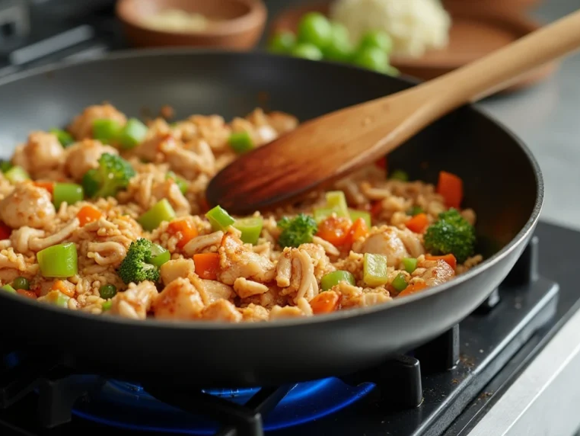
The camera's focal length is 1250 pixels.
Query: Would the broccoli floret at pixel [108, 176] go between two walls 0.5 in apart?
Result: no
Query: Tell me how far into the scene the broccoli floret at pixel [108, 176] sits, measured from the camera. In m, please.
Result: Estimated at 0.580 m.
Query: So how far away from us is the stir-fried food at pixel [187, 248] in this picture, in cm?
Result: Its depth is about 51.9 cm.
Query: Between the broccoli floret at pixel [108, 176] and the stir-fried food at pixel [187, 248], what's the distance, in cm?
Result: About 7.9 cm apart.
